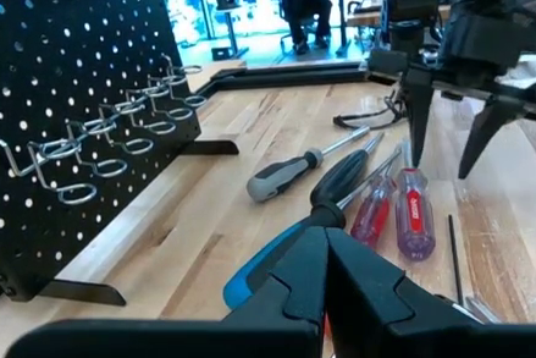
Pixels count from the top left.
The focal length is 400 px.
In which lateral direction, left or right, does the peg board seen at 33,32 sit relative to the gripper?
Left
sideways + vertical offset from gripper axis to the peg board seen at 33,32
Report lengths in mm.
205 millimeters left; 58 millimeters up
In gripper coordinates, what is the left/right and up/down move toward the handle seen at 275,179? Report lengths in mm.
24 millimeters left; 88 millimeters down
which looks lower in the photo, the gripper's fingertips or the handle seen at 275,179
The gripper's fingertips
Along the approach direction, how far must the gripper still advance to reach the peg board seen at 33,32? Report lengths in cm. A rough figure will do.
22 centimeters
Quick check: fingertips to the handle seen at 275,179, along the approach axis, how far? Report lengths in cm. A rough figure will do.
29 centimeters
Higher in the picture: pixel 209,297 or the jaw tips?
The jaw tips
